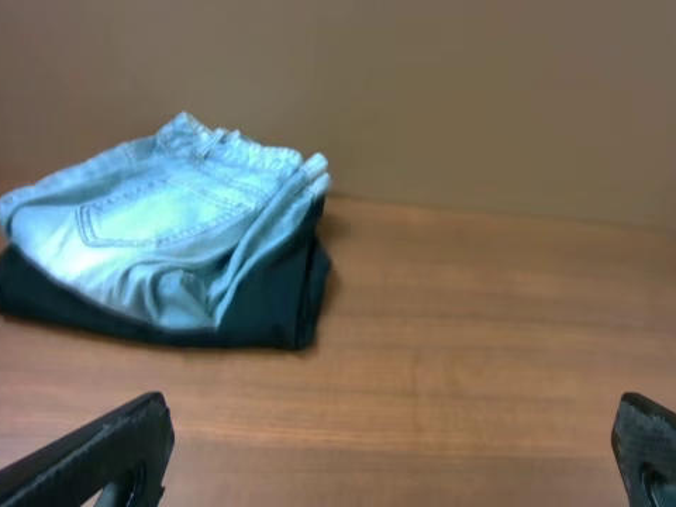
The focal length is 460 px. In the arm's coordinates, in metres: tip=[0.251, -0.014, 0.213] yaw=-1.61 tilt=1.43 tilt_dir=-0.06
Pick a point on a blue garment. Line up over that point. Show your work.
Blue garment: at (149, 224)
Spot straight below the gripper: below the image
Gap right in the image ≈ -0.208 m
Gap up in the image ≈ 0.306 m
Image right, in the arm's axes = (cos(yaw), sin(yaw)) = (cos(-1.61), sin(-1.61)) = (-0.039, -0.999)
Image up, in the arm's axes = (-sin(yaw), cos(yaw)) = (0.999, -0.039)
Move = gap right × image right + gap up × image up = -0.208 × (-0.039, -0.999) + 0.306 × (0.999, -0.039) = (0.314, 0.196) m
Goal = tip + move = (0.251, -0.014) + (0.314, 0.196) = (0.565, 0.182) m
Length of the move = √(0.314² + 0.196²) = 0.370 m
Lined up before the move (within 0.02 m)? 0.370 ≥ 0.02, so no
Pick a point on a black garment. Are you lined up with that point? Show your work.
Black garment: at (272, 314)
Spot straight below the gripper: below the image
Gap right in the image ≈ -0.079 m
Gap up in the image ≈ 0.234 m
Image right, in the arm's axes = (cos(yaw), sin(yaw)) = (cos(-1.61), sin(-1.61)) = (-0.039, -0.999)
Image up, in the arm's axes = (-sin(yaw), cos(yaw)) = (0.999, -0.039)
Move = gap right × image right + gap up × image up = -0.079 × (-0.039, -0.999) + 0.234 × (0.999, -0.039) = (0.237, 0.070) m
Goal = tip + move = (0.251, -0.014) + (0.237, 0.070) = (0.488, 0.056) m
Length of the move = √(0.237² + 0.070²) = 0.247 m
Lined up (within 0.02 m)? 0.247 ≥ 0.02, so no
